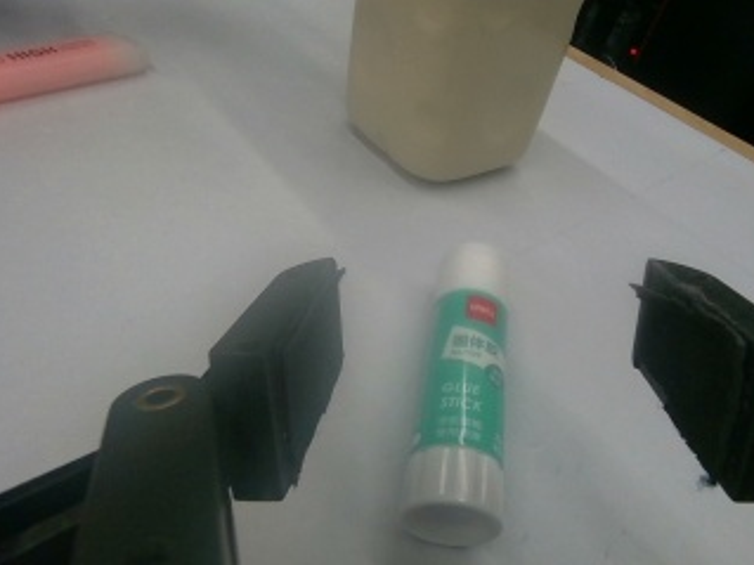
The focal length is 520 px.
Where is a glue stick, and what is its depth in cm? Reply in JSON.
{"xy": [455, 497], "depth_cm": 11.9}
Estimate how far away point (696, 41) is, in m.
1.532
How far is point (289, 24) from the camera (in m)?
0.358
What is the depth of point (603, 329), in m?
0.206
